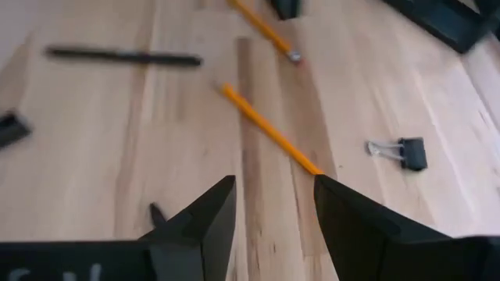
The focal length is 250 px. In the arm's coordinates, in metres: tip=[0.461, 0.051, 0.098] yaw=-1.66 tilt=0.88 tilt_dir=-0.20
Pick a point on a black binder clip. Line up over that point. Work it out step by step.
Black binder clip: pixel (412, 158)
Spot straight below the gripper: (250, 228)
Error right in the image ≈ 0.158 m
Error up in the image ≈ 0.067 m
Image right, in the arm's axes = (cos(yaw), sin(yaw)) = (cos(-1.66), sin(-1.66)) = (-0.089, -0.996)
Image up, in the arm's axes = (-sin(yaw), cos(yaw)) = (0.996, -0.089)
Move = error right · image right + error up · image up = 0.158 · (-0.089, -0.996) + 0.067 · (0.996, -0.089) = (0.053, -0.163) m
New position = tip + move = (0.461, 0.051) + (0.053, -0.163) = (0.514, -0.112) m
Length of the move = √(0.053² + (-0.163)²) = 0.171 m
Lined up already (within 0.02 m)? 0.171 ≥ 0.02, so no
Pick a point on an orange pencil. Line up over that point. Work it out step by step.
Orange pencil: pixel (237, 98)
Spot straight below the gripper: (250, 228)
Error right in the image ≈ -0.015 m
Error up in the image ≈ 0.115 m
Image right, in the arm's axes = (cos(yaw), sin(yaw)) = (cos(-1.66), sin(-1.66)) = (-0.089, -0.996)
Image up, in the arm's axes = (-sin(yaw), cos(yaw)) = (0.996, -0.089)
Move = error right · image right + error up · image up = -0.015 · (-0.089, -0.996) + 0.115 · (0.996, -0.089) = (0.116, 0.005) m
New position = tip + move = (0.461, 0.051) + (0.116, 0.005) = (0.577, 0.056) m
Length of the move = √(0.116² + 0.005²) = 0.116 m
Lined up already (within 0.02 m)? 0.116 ≥ 0.02, so no
